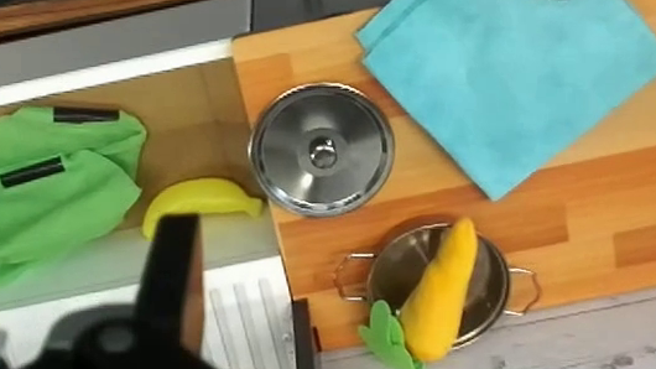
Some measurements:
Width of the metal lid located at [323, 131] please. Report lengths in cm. 9.8 centimeters
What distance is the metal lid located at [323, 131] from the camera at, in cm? 61.9 centimeters
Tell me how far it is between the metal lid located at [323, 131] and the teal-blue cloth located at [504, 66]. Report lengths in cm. 12.8 centimeters
